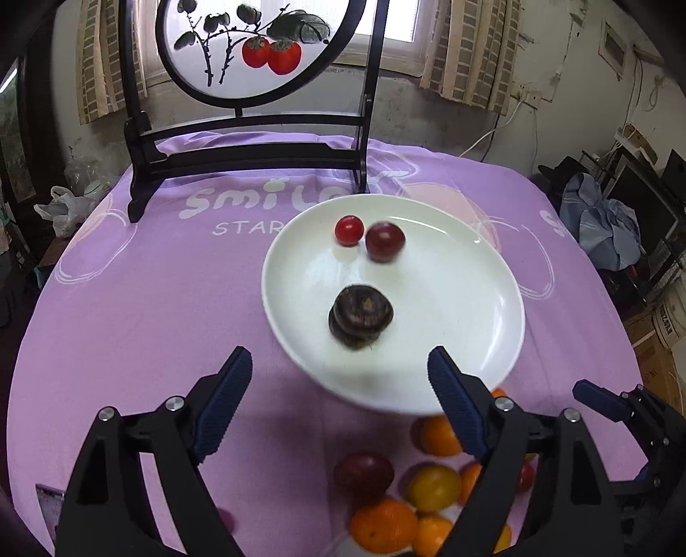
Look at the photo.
What is the direct line distance between the dark red plum @ (384,241) and the white plate @ (463,308)? Answer in a sentence.
The segment joining the dark red plum @ (384,241) and the white plate @ (463,308) has a length of 4.2in.
Between the yellow fruit @ (433,488) and the white plate @ (463,308), which is further from where the shot was taken? Answer in a sentence.
Between the white plate @ (463,308) and the yellow fruit @ (433,488), the one lying at greater depth is the white plate.
Would the small red tomato @ (349,230) make it through a 0.6in-wide passage?
no
depth from camera for the dark red plum @ (384,241)
Answer in a sentence.
The camera sees the dark red plum @ (384,241) at a depth of 10.0in.
